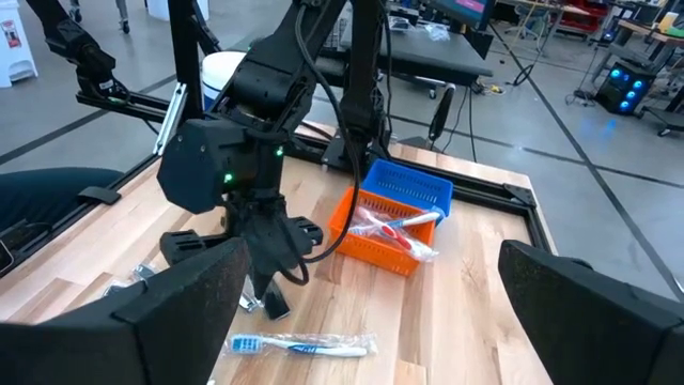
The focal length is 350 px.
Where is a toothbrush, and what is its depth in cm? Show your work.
Pixel: (248, 343)
Opposite edges: (231, 343), (363, 347)
Size in pixels = √((363 − 231)² + (347 − 343)²) = 132 px
Real size ≈ 15.9 cm
Distance from the camera = focal length × real size ÷ size in pixels = 350 × 15.9 ÷ 132 = 42.2 cm
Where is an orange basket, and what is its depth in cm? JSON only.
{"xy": [383, 255], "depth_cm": 51.2}
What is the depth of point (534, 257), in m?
0.091
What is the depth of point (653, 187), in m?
2.760
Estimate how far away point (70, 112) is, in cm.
223.3
